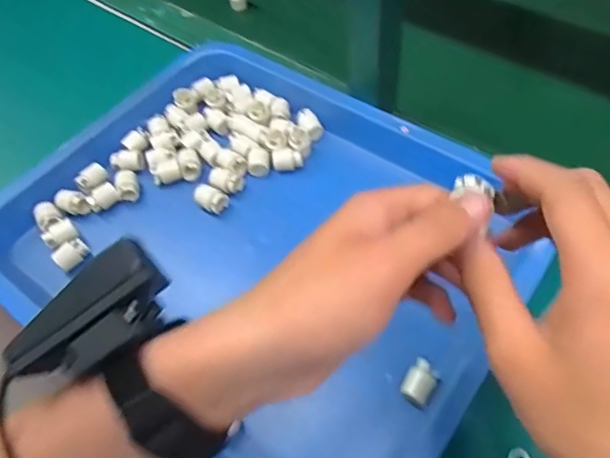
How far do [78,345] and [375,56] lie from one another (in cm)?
34.5

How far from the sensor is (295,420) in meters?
0.41

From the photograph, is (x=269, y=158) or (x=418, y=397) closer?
(x=418, y=397)

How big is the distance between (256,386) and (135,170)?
1.198 ft

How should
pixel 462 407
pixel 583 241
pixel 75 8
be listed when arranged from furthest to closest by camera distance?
pixel 75 8
pixel 462 407
pixel 583 241

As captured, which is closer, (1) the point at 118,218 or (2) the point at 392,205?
(2) the point at 392,205

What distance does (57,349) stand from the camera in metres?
0.23

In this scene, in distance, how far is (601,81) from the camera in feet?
2.35

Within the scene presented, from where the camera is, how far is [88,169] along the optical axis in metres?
0.53

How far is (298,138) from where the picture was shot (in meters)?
0.51

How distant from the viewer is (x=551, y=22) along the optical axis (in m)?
0.71

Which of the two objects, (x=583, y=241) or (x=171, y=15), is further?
(x=171, y=15)

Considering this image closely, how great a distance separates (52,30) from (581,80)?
3.135 feet

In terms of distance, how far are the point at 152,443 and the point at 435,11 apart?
69.2 centimetres

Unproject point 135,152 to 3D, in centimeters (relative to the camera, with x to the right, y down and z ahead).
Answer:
(-17.1, -7.9, 53.8)

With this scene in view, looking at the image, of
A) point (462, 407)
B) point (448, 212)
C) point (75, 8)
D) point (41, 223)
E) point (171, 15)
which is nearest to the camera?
point (448, 212)

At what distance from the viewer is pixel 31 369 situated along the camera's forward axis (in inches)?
9.24

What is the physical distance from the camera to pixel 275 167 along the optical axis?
509 mm

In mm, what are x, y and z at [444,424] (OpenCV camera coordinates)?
(92, 127, 344)

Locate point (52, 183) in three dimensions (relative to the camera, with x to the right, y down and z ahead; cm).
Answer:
(-24.2, -4.5, 51.7)

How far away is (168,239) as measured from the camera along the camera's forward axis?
50.3 cm

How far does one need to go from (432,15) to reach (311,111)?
0.32 metres

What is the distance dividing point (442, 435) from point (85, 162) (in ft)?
1.37
